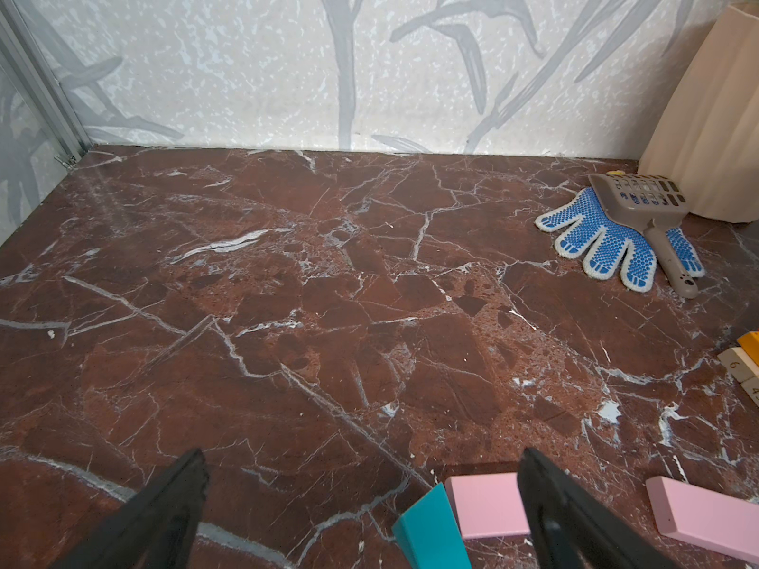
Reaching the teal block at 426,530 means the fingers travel 3.5cm right, 10.0cm down and 3.6cm forward.
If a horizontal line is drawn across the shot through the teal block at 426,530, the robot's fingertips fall above it.
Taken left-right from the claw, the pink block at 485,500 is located 7.7cm right.
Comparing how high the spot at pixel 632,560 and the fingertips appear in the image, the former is lower.
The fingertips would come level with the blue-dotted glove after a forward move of 28.7cm.
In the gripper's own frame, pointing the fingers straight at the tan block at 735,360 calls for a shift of 32.2cm right and 9.0cm down.
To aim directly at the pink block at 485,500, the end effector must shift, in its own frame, down.
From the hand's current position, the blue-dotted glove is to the right.
